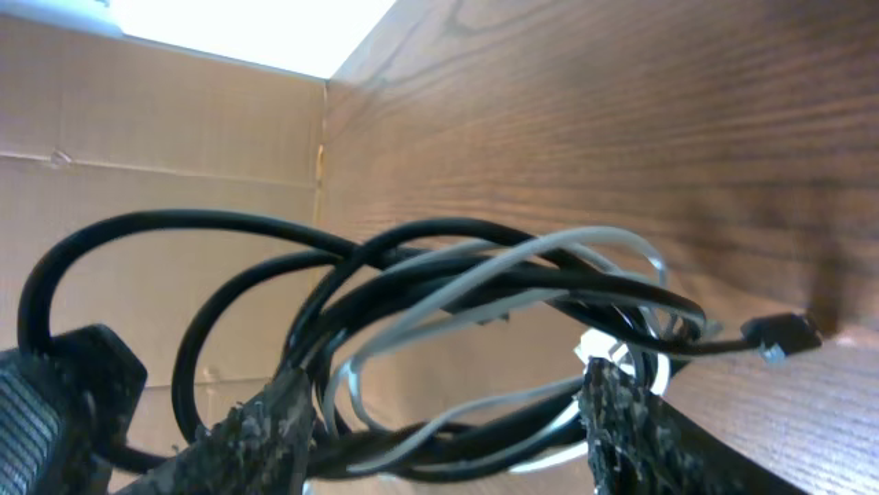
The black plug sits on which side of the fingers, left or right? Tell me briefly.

I'd say right.

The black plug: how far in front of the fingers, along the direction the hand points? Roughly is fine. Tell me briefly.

About 3 in, forward only.

